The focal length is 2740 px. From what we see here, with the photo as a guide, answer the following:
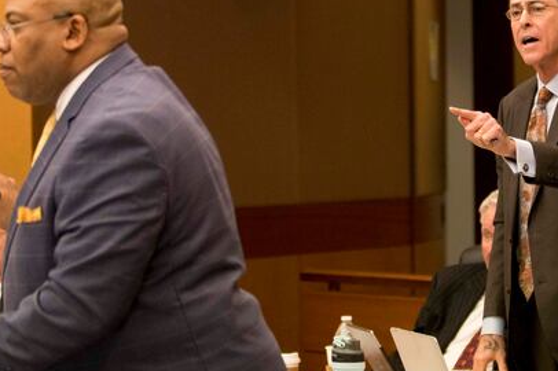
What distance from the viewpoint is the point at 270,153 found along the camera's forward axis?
15.7m

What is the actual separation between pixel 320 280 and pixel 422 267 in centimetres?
488

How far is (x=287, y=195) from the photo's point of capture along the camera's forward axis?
52.4 ft

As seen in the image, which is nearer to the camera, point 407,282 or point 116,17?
point 116,17

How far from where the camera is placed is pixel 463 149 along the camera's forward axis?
2000 cm

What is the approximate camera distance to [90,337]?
13.0 feet

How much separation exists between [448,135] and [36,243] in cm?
1602

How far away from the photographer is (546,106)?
24.9ft

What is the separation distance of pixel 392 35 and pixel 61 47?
13.2 meters

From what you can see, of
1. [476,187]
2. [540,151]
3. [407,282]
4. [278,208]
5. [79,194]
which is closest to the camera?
[79,194]

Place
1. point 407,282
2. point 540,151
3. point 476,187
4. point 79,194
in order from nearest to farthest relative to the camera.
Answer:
point 79,194
point 540,151
point 407,282
point 476,187

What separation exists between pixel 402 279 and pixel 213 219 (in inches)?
344

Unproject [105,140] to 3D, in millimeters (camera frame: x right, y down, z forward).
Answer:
(-253, -65, 3990)

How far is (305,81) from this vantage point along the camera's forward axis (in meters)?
16.1

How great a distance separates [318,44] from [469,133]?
990 cm

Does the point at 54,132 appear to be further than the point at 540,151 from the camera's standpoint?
No

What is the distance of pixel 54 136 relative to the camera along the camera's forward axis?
424 cm

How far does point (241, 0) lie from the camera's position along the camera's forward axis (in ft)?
50.1

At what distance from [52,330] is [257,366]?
389mm

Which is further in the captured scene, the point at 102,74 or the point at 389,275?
the point at 389,275

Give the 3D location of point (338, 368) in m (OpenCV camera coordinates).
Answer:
(0.12, 0.38, 5.61)

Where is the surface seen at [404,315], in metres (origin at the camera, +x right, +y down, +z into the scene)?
(0.58, 0.60, 12.54)

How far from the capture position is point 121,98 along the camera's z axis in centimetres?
411
